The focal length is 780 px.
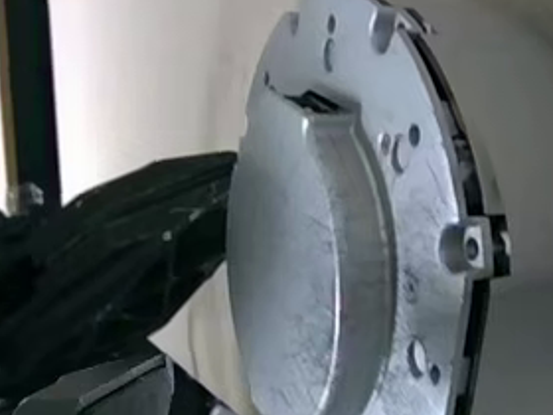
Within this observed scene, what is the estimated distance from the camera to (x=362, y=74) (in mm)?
108

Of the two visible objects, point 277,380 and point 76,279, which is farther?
point 76,279

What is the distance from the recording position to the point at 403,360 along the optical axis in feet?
0.333

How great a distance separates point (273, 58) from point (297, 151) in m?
0.027

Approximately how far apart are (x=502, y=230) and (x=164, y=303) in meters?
0.091

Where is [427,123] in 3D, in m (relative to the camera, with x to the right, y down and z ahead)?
(0.018, -0.010, 0.094)

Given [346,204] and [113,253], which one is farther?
[113,253]

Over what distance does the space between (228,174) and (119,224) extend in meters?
0.023

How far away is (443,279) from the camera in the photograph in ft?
0.302

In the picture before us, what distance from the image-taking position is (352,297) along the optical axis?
0.102 m

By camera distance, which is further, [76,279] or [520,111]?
[76,279]

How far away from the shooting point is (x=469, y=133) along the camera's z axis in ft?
0.303

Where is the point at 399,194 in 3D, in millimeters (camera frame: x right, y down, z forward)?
(16, -1, 100)

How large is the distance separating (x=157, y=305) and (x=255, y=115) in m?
0.052

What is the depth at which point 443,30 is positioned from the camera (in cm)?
10.1

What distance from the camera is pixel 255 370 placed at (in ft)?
0.438

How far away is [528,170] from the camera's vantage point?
9.2 centimetres
